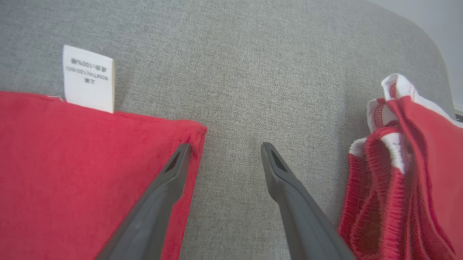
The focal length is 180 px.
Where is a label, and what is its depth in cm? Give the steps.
Pixel: (88, 77)
Opposite edges: (63, 79), (114, 79)
Span in the image = 114 - 63 = 51 px
Real span ≈ 2.8 cm
Depth = focal length × real span / span in the image = 180 × 2.8 / 51 = 9.9 cm
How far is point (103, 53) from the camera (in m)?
0.119
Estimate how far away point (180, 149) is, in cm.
10.4
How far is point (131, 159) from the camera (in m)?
0.116
